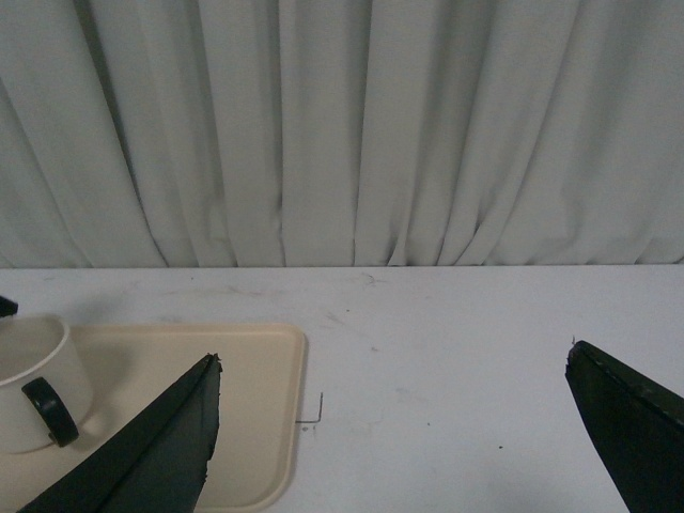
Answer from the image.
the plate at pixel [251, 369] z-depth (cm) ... 45
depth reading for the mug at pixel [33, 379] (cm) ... 34
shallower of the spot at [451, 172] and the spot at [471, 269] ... spot at [451, 172]
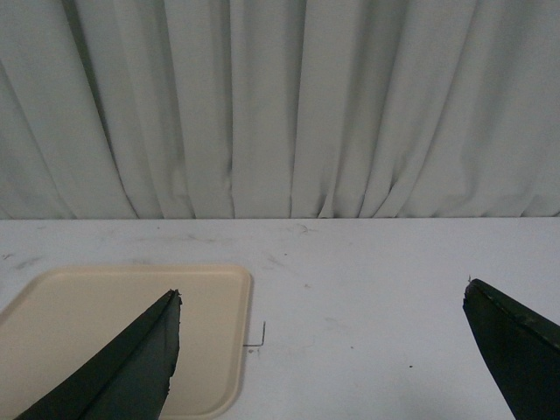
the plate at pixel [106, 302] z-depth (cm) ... 46
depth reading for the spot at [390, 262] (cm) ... 53
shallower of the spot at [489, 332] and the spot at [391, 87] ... spot at [489, 332]
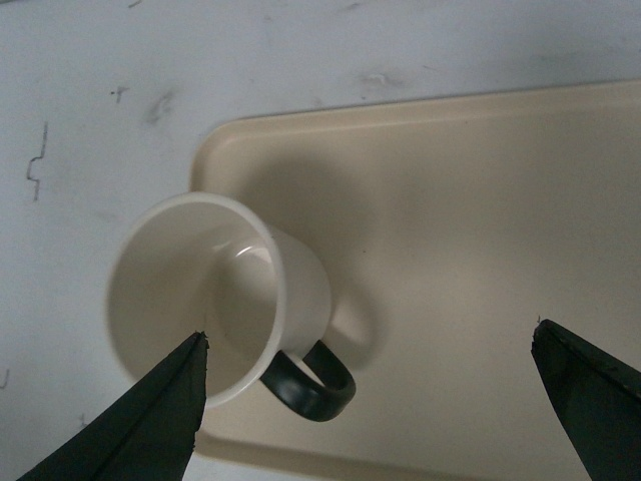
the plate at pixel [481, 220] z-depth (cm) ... 22
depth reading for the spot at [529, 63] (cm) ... 23
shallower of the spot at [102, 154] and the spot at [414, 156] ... spot at [414, 156]
